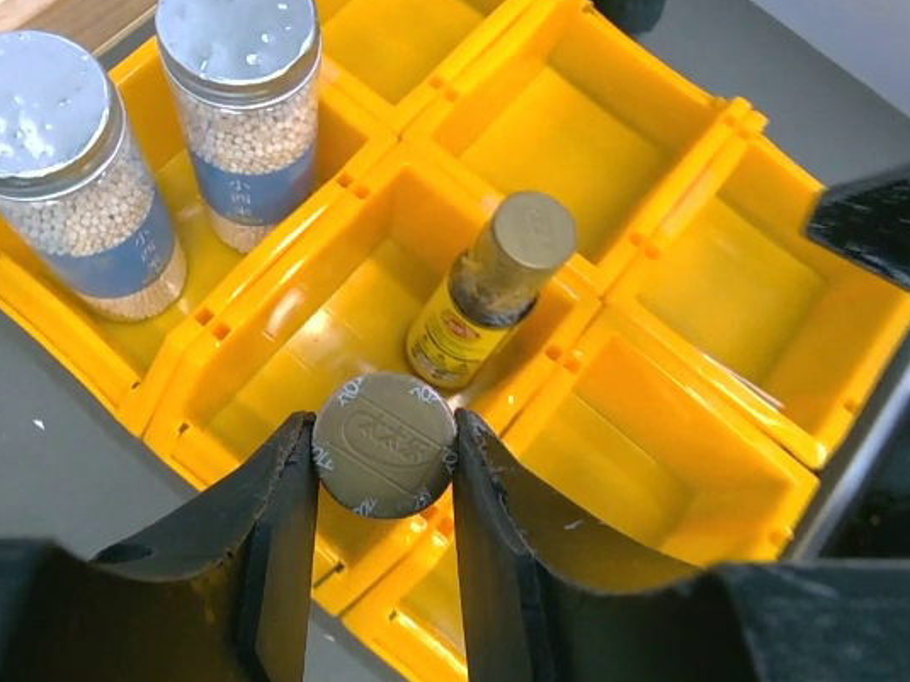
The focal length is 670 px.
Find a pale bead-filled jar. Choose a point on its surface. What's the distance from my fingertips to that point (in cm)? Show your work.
Where the fingertips would meet: pixel (385, 428), depth ≈ 14.9 cm
Pale bead-filled jar: pixel (238, 26), depth ≈ 23.0 cm
Ahead = object depth - fingertip depth = 23.0 - 14.9 = 8.1 cm
Right of the fingertips ≈ -5.0 cm
Down from the fingertips ≈ -12.9 cm
Distance = √(ahead² + right² + down²) = √(8.1² + (-5.0)² + (-12.9)²) = 16.0 cm
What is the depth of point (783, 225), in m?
0.394
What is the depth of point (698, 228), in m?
0.401
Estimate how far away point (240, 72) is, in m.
0.226
